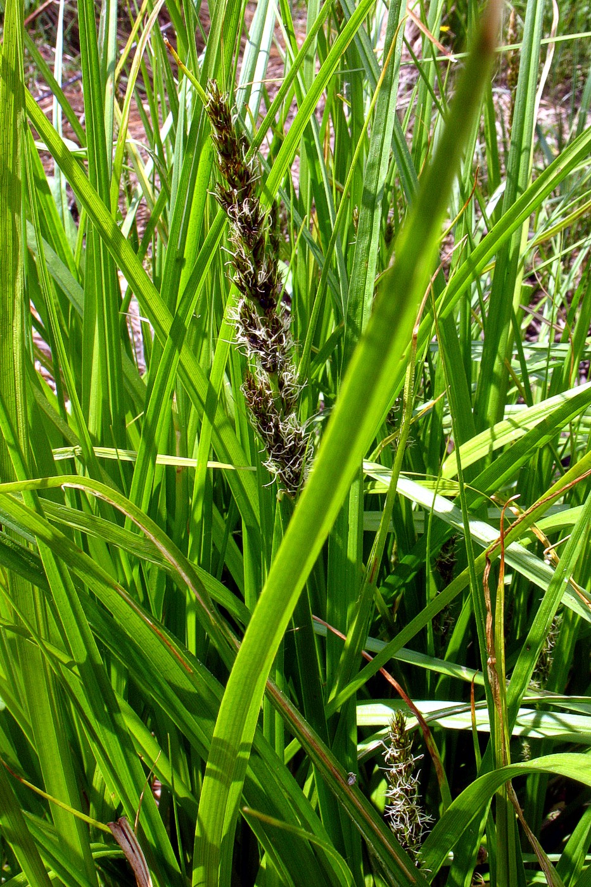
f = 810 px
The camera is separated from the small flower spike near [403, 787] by 23 cm.
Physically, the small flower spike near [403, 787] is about 5 cm in length.
